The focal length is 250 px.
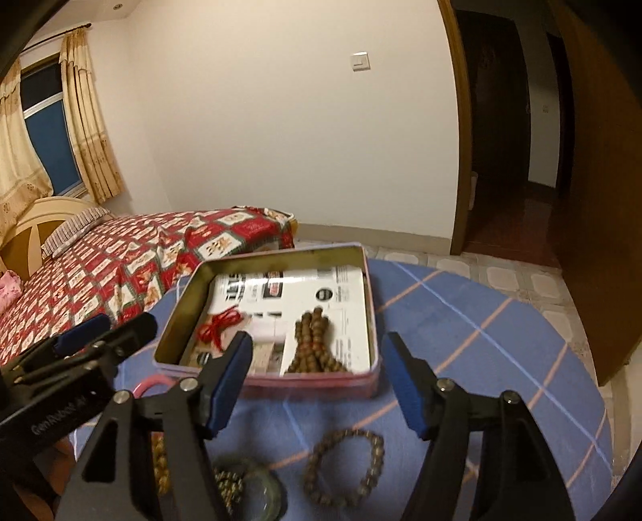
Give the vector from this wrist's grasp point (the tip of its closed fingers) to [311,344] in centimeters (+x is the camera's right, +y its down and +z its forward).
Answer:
(-0.3, 2.4, 7.5)

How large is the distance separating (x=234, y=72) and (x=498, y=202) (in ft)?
7.589

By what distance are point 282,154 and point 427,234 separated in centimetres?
95.4

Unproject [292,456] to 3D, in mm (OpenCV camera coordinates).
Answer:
(-16, 136, 145)

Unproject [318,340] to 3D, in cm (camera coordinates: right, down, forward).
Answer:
(0.5, 5.7, 20.5)

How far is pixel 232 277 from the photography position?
0.985 ft

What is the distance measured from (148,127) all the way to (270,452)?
98.89 inches

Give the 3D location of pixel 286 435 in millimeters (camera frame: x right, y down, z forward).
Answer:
(-21, 126, 161)

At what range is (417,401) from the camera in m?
0.069

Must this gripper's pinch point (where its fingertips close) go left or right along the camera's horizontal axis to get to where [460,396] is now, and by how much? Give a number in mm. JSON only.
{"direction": "right", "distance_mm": 49}

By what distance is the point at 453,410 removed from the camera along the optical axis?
6.0 centimetres

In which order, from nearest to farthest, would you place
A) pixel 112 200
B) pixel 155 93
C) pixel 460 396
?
pixel 460 396 < pixel 155 93 < pixel 112 200

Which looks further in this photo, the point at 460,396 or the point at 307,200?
the point at 307,200

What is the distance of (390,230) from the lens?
1346mm

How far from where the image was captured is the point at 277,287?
11.32 inches

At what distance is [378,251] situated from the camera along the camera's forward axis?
139.5cm

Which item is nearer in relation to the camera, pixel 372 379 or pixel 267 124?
pixel 372 379

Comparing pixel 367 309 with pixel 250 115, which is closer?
pixel 367 309

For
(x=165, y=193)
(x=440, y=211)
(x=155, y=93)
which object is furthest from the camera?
(x=165, y=193)

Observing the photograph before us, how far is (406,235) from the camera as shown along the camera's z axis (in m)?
1.314

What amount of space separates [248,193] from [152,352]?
5.052ft

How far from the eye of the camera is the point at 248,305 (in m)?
0.276

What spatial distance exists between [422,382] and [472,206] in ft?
6.596

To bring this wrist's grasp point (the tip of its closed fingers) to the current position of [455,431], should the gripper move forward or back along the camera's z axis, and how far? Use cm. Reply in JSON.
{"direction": "back", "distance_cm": 7.8}

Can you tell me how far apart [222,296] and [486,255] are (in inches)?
56.88

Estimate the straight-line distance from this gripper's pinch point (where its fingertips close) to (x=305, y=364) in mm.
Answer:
75

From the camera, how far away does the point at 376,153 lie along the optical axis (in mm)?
1101
